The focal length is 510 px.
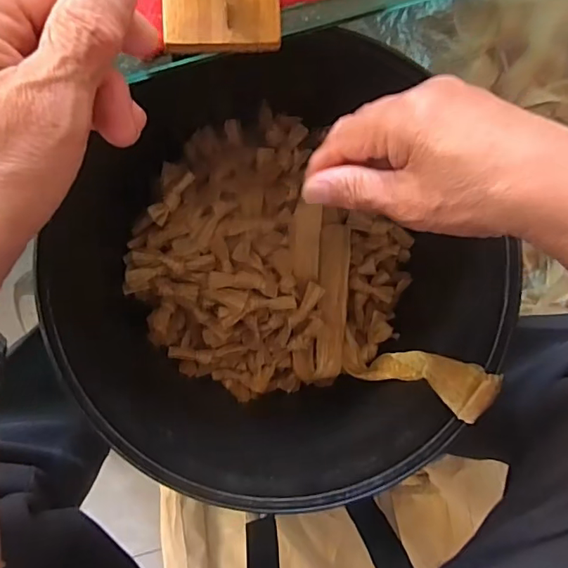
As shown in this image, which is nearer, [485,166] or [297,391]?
[485,166]

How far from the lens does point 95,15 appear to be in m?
0.175

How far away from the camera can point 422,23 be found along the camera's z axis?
1.727 ft

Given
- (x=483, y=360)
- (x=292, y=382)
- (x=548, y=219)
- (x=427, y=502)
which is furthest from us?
(x=427, y=502)

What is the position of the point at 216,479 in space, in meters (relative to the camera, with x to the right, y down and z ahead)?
(-0.050, 0.144, 0.378)

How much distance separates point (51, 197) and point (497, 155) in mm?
181

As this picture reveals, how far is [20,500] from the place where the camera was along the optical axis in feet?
0.984

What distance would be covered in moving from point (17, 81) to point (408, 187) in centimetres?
17.0

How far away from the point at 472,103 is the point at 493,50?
0.389 meters

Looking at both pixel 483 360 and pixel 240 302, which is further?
pixel 240 302

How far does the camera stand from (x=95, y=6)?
176 millimetres

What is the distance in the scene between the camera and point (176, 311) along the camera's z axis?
54.1 cm

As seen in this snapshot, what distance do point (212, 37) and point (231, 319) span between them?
0.294m

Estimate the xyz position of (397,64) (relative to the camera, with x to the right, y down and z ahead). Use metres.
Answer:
(0.073, -0.140, 0.327)

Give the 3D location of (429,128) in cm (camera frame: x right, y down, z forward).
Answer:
(6.6, -7.0, 23.2)

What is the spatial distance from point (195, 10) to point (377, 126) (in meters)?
0.112

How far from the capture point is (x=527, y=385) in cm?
40.7

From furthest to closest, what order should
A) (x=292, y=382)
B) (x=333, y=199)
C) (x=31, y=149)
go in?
1. (x=292, y=382)
2. (x=333, y=199)
3. (x=31, y=149)

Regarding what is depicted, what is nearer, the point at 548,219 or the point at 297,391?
the point at 548,219

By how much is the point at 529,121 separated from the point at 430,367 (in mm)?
213

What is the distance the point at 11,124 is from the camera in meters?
0.163

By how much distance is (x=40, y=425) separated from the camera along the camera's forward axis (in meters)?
0.396

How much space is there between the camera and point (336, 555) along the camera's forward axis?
0.762m
